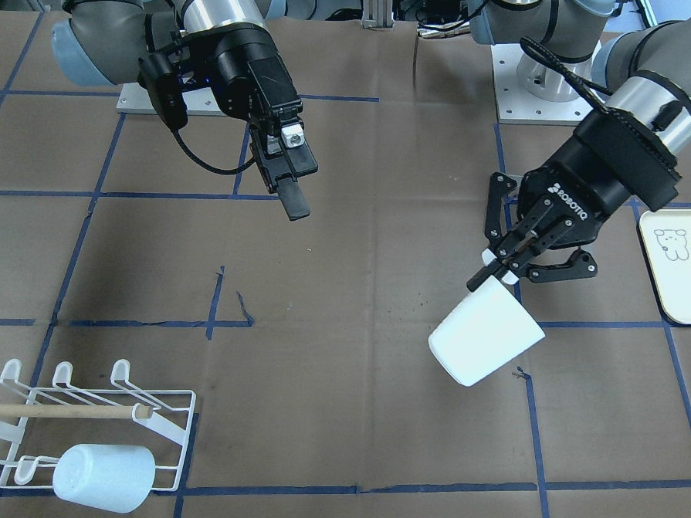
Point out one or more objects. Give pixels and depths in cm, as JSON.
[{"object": "white wire cup rack", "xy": [53, 422], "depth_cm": 75.2}]
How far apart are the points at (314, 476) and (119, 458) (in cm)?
24.8
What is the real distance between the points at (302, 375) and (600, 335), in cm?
47.3
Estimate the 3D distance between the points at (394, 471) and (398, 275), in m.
0.305
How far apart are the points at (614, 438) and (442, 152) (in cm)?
57.6
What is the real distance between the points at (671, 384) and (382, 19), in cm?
90.9
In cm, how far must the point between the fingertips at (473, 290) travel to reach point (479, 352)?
5.8
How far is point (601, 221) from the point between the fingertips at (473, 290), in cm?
12.5
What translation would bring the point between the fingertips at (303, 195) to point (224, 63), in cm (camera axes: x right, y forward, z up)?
-7.2, -0.4, 12.1
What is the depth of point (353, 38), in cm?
117.3
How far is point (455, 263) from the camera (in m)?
0.912
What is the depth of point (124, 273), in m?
0.876
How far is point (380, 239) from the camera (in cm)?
93.4
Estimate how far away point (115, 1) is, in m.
0.600
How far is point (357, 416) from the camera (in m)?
0.781
